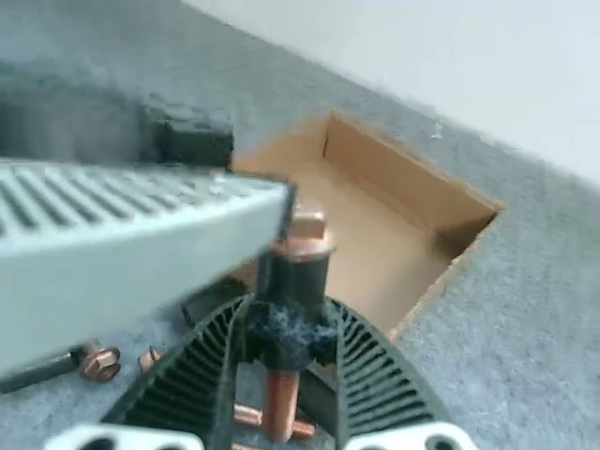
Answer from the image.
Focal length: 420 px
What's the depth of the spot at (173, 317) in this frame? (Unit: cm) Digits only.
25.4
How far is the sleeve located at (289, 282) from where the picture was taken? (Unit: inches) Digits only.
4.1
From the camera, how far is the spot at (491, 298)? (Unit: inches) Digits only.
11.7
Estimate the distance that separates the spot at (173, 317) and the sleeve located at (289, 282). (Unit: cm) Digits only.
17.3
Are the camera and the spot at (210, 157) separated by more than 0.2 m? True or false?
false
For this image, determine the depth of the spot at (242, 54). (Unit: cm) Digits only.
51.0
